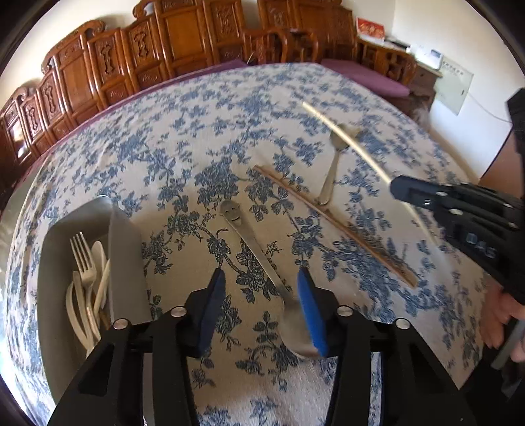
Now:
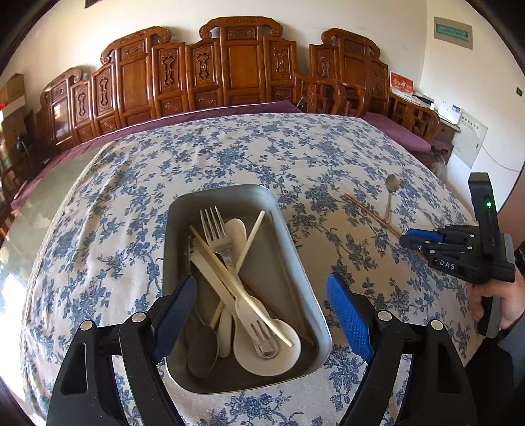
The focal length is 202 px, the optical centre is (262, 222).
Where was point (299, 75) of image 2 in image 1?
[247, 31]
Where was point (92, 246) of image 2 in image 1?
[28, 280]
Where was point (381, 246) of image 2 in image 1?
[303, 251]
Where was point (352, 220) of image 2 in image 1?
[258, 208]
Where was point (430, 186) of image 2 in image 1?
[405, 135]
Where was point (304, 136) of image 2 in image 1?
[226, 95]
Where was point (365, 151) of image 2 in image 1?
[309, 98]
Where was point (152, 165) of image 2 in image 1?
[68, 176]
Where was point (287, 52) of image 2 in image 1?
[232, 10]
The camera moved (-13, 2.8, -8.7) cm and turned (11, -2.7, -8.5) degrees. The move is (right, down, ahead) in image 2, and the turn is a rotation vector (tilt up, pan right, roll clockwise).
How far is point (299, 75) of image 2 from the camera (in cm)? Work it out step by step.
Same point in image 1: (247, 31)
Lens distortion: too large to triangulate
Depth by eye ≈ 97.5 cm
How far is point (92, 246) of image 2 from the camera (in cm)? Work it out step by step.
Same point in image 1: (28, 280)
Lens distortion: too large to triangulate
Depth by eye ≈ 23.2 cm
